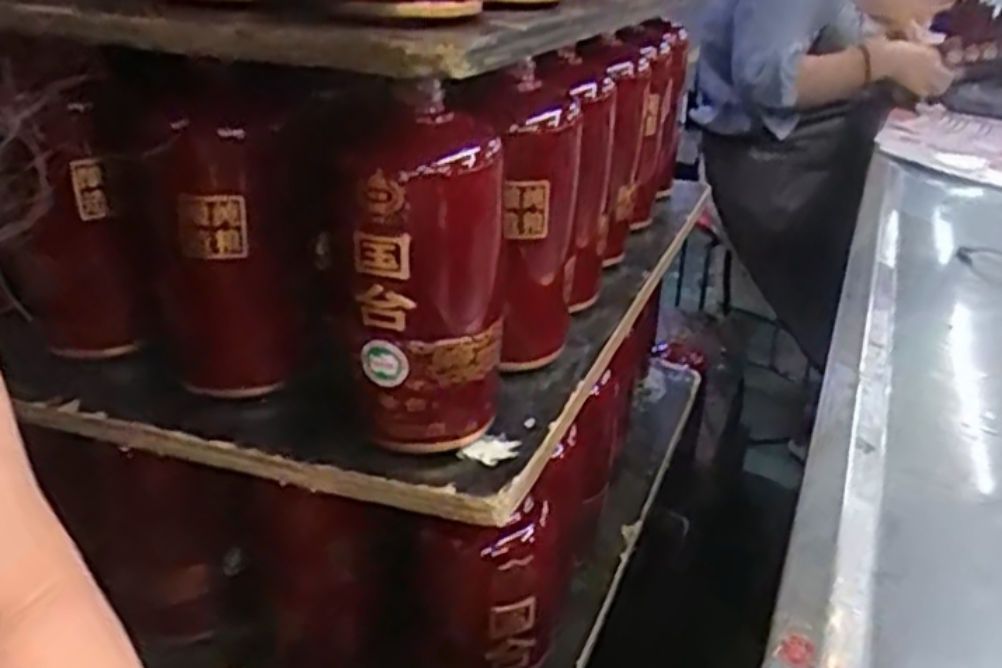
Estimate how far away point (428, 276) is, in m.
0.422
